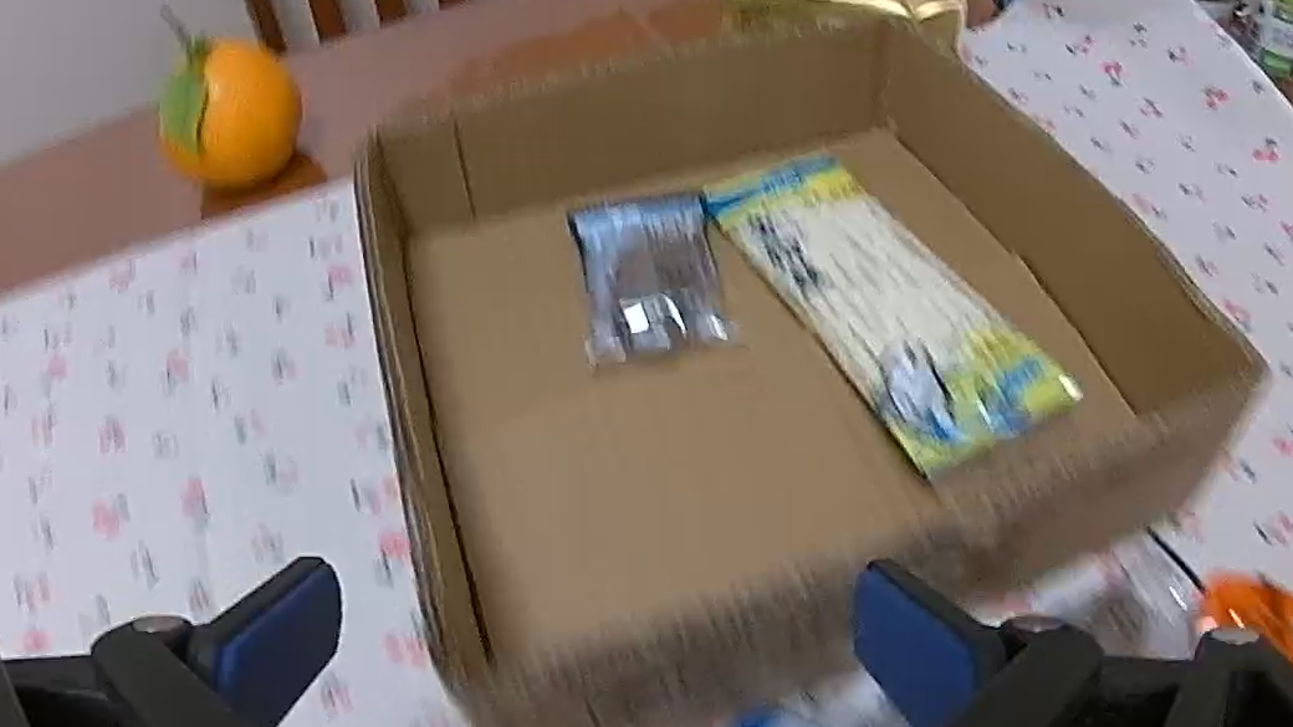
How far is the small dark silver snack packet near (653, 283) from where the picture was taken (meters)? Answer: The small dark silver snack packet near (653, 283) sits about 0.346 m away.
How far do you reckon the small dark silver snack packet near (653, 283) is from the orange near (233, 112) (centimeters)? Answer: I get 24.3 cm.
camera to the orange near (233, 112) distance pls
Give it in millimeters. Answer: I'd estimate 433 mm.
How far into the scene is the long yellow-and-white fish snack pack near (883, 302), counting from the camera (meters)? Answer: Roughly 0.324 m.
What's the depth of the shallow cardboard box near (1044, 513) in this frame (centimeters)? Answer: Depth: 22.2 cm.
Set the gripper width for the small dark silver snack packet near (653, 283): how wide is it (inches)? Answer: 2.0 in, roughly.
